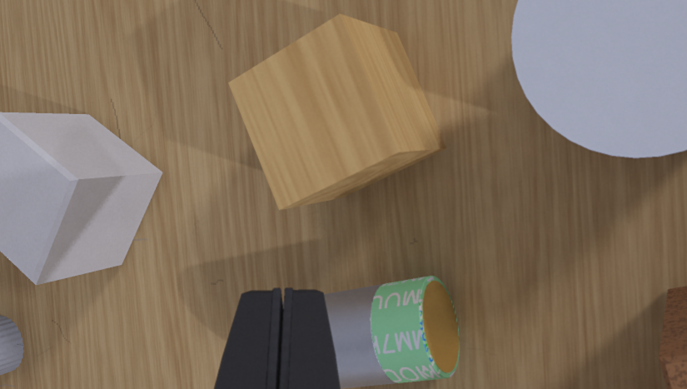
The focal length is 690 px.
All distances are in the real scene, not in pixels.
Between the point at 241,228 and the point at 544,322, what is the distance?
0.095 metres

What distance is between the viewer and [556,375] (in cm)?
17.7

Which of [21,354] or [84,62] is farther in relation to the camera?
[21,354]

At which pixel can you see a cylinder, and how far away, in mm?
(609, 68), 132 mm

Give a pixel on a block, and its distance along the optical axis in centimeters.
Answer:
(63,193), 19.8 centimeters

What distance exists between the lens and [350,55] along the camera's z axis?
0.516 feet

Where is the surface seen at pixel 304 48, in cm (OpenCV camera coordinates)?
(-0.9, -3.4, 16.3)

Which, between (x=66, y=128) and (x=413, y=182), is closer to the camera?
(x=413, y=182)

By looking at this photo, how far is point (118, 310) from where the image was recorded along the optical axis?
0.244 m

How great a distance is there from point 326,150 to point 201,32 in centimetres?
8.0

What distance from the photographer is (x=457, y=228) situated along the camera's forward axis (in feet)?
0.609

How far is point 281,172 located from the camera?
0.552ft

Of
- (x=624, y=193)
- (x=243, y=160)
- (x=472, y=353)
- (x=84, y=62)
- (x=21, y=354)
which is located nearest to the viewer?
(x=624, y=193)

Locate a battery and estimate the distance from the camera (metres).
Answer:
(394,332), 0.168 metres

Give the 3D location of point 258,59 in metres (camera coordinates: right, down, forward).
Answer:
(-0.026, -0.041, 0.209)

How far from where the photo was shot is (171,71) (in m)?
0.224

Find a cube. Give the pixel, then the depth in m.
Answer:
(336, 112), 0.160 m

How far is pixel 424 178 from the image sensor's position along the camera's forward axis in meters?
0.189

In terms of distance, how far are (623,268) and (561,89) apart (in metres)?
0.056

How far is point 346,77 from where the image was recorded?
0.158 metres

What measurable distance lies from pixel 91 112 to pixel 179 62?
0.043 meters
